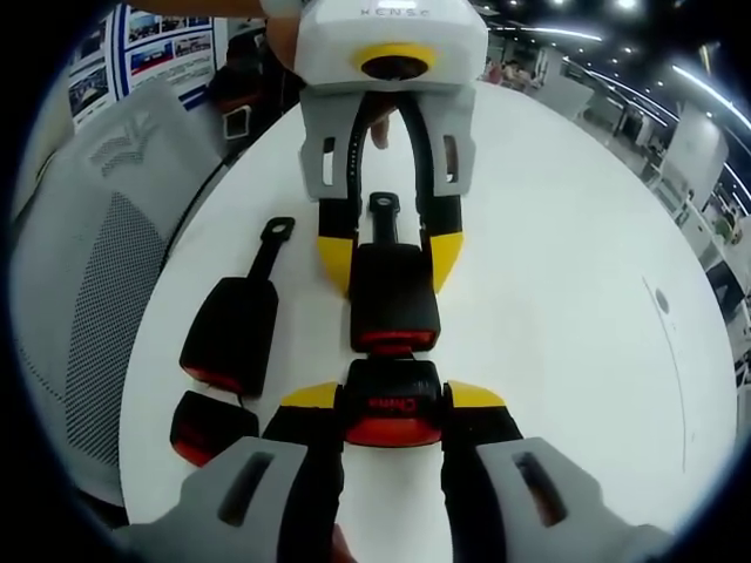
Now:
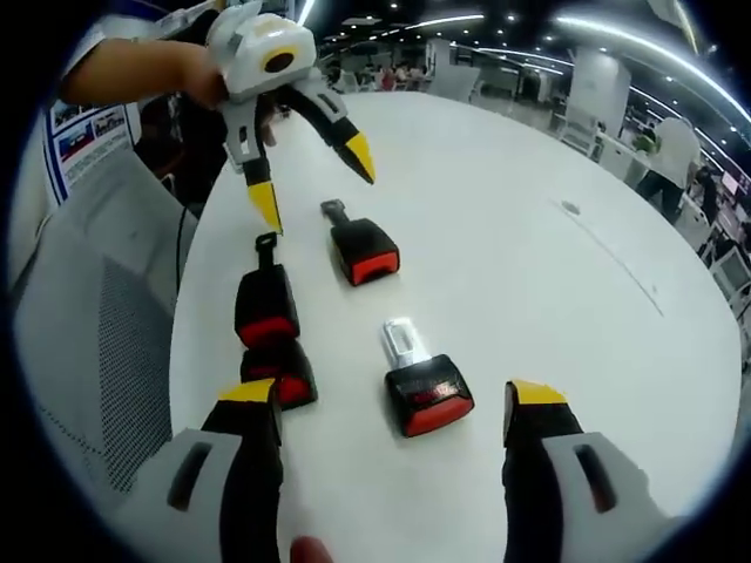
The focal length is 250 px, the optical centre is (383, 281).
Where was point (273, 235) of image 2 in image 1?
[291, 222]
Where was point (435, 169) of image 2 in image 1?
[531, 192]
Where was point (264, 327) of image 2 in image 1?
[211, 378]
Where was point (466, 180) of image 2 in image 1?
[564, 219]
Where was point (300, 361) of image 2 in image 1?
hidden
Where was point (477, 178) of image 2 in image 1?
[576, 222]
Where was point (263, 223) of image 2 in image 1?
[288, 200]
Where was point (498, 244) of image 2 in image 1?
[578, 335]
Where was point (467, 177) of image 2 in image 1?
[566, 216]
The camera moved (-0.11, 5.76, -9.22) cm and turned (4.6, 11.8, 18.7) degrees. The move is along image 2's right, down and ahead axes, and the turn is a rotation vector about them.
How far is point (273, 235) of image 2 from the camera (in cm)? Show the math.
In image 1: (291, 222)
Lens distortion: too large to triangulate
Depth ≈ 28.0 cm
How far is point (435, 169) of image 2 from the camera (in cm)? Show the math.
In image 1: (531, 192)
Lens distortion: too large to triangulate
Depth ≈ 41.3 cm
